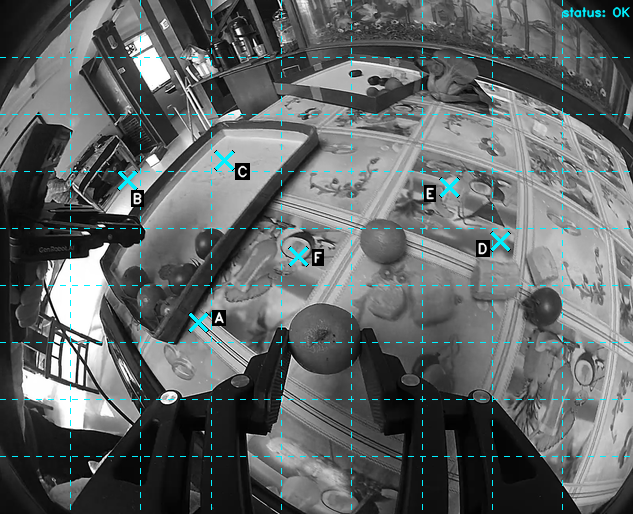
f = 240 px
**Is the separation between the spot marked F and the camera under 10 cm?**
no

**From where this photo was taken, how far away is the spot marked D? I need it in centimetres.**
17.2

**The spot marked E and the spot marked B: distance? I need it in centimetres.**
397.8

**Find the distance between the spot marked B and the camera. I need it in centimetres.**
251.5

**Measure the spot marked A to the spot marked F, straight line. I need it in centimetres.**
11.1

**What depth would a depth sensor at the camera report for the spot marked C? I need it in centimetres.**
31.0

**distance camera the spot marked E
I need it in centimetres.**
21.1

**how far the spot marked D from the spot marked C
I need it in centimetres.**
35.8

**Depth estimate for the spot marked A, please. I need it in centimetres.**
20.0

